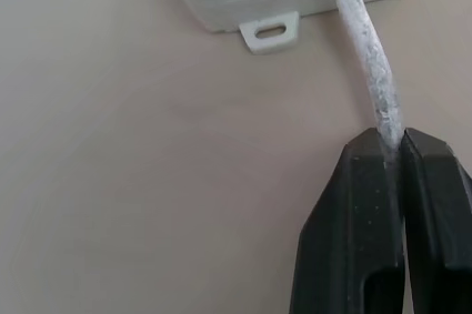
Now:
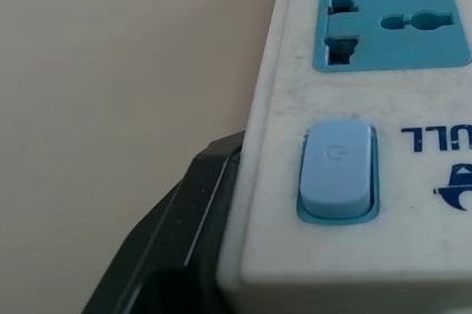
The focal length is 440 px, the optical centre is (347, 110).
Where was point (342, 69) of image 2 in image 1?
out of view
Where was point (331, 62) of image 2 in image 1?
out of view
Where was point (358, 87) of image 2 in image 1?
out of view
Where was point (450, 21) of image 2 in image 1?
out of view
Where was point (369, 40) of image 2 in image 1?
out of view
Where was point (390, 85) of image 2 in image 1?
out of view
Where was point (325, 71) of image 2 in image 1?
out of view
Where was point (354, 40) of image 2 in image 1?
out of view
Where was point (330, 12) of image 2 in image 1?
out of view
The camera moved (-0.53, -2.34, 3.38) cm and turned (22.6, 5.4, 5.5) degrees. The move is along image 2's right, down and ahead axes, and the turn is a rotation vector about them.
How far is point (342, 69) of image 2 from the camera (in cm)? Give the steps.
In image 1: out of view, so can't triangulate
Depth by eye ≈ 8.7 cm
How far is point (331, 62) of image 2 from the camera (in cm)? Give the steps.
In image 1: out of view, so can't triangulate
Depth by eye ≈ 9.3 cm
